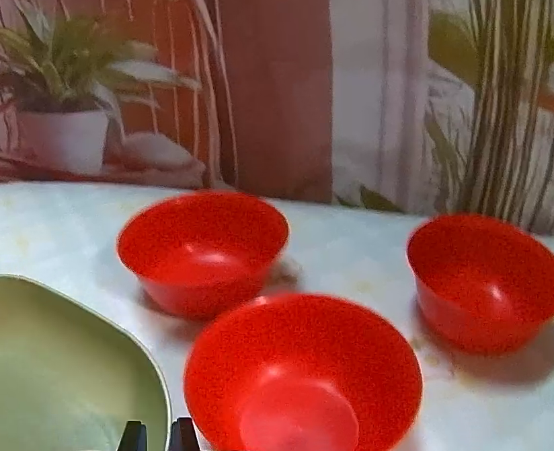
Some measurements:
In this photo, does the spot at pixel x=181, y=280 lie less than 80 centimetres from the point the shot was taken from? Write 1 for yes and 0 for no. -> 1
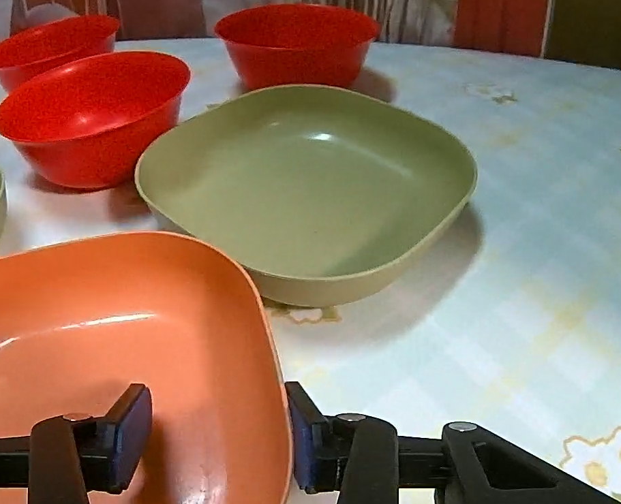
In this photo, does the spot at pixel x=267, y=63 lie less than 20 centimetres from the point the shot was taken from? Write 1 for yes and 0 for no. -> 0
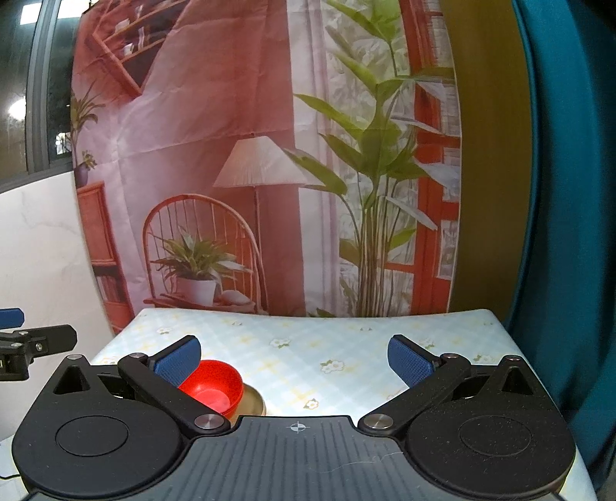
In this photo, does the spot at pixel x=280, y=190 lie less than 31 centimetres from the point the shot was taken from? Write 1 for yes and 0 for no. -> 0
